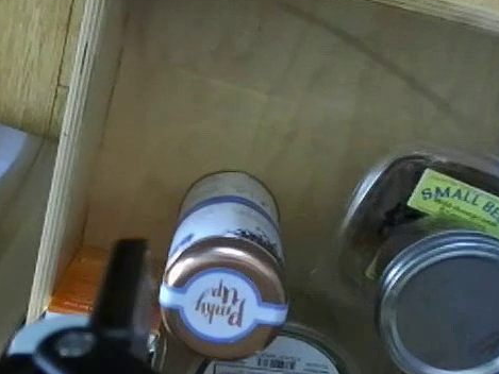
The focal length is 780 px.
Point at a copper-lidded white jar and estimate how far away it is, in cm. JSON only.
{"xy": [223, 292], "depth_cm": 39.7}
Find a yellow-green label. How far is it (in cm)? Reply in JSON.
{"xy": [454, 202], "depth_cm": 45.7}
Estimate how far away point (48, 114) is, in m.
1.075
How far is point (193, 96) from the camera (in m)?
0.510
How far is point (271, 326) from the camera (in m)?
0.402
